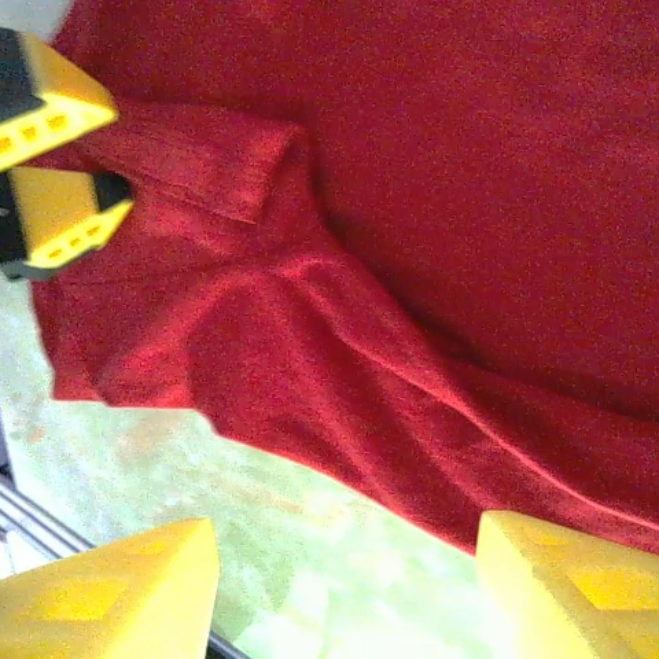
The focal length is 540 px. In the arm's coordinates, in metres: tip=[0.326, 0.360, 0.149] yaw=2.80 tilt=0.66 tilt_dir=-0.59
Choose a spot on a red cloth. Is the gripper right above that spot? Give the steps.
Red cloth: at (515, 319)
Spot straight below the gripper: (558, 349)
Offset right in the image ≈ -0.015 m
Offset up in the image ≈ 0.009 m
Image right, in the arm's axes = (cos(yaw), sin(yaw)) = (cos(2.80), sin(2.80)) = (-0.942, 0.335)
Image up, in the arm's axes = (-sin(yaw), cos(yaw)) = (-0.335, -0.942)
Move = offset right × image right + offset up × image up = -0.015 × (-0.942, 0.335) + 0.009 × (-0.335, -0.942) = (0.011, -0.014) m
Goal = tip + move = (0.326, 0.360) + (0.011, -0.014) = (0.337, 0.346) m
Length of the move = √(0.011² + (-0.014)²) = 0.018 m
Lined up (within 0.02 m)? 0.018 < 0.02, so yes
